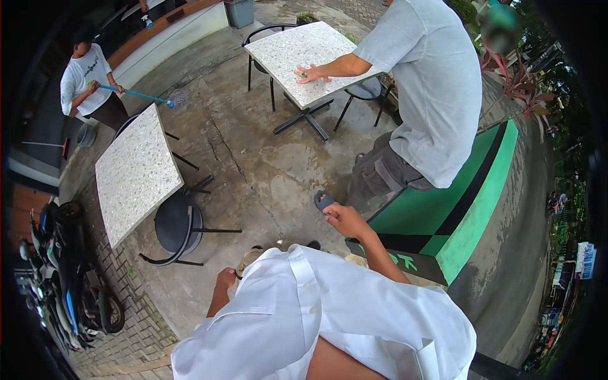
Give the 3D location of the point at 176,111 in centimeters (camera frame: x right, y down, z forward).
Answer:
(-129.3, -89.6, 150.5)

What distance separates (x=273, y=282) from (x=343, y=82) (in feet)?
3.115

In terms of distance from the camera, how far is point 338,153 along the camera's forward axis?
162.9 centimetres

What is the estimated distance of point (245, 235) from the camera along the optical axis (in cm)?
148.1

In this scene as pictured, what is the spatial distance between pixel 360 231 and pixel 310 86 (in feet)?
2.364

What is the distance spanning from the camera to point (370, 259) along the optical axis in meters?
0.472

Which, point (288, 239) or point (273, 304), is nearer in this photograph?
point (273, 304)

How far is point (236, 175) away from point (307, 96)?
3.155 feet

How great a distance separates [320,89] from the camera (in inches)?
32.72

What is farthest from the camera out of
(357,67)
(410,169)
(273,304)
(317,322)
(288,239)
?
(288,239)

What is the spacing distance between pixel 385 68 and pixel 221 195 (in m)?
1.426

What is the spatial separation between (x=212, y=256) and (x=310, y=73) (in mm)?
1457

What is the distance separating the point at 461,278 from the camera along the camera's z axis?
6.733ft

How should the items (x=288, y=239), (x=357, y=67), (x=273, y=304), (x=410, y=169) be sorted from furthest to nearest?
(x=288, y=239), (x=410, y=169), (x=357, y=67), (x=273, y=304)

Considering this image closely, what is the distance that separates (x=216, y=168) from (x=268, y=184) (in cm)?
48.2

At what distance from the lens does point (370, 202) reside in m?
1.595

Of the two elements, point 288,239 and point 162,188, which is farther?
point 288,239

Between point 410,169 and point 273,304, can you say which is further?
point 410,169

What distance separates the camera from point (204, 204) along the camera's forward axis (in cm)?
143.3

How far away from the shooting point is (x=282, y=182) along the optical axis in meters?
1.541

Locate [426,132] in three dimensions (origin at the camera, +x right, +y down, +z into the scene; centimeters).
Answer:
(39.5, -21.7, 51.6)

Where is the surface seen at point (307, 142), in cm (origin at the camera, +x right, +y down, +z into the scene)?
(2.7, -48.8, 161.8)

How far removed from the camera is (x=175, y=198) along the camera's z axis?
1.013 metres
